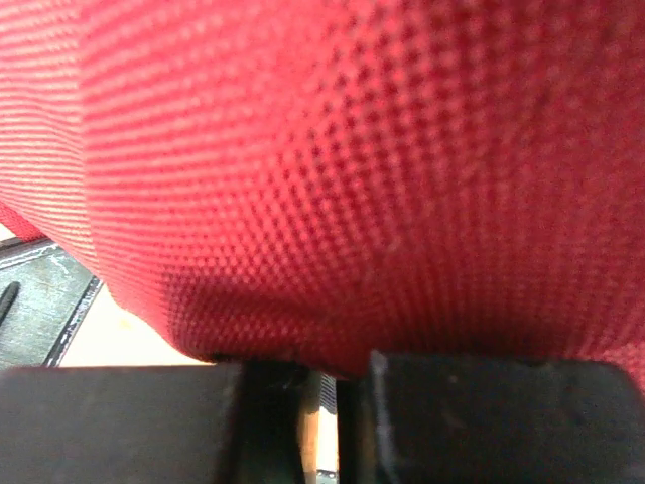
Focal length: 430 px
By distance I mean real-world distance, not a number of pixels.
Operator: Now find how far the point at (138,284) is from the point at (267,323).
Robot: 24 mm
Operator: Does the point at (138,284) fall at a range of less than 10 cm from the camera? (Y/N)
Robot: Y
